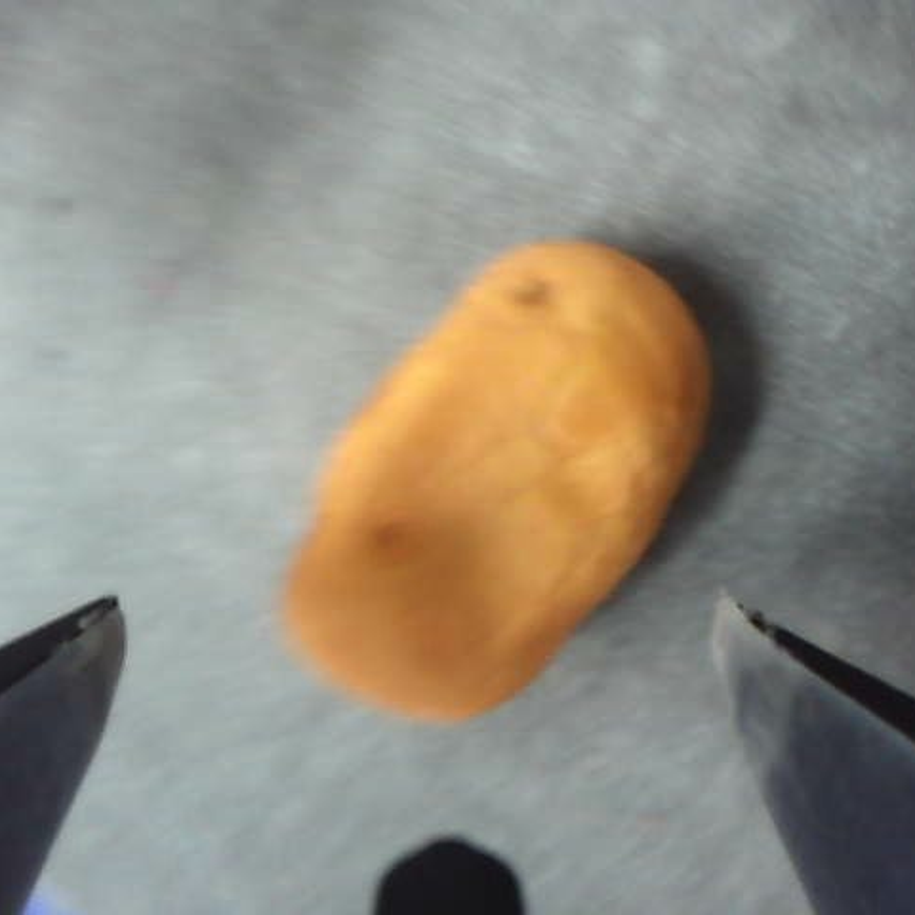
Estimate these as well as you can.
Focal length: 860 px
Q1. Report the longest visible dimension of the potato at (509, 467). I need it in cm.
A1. 9.0 cm

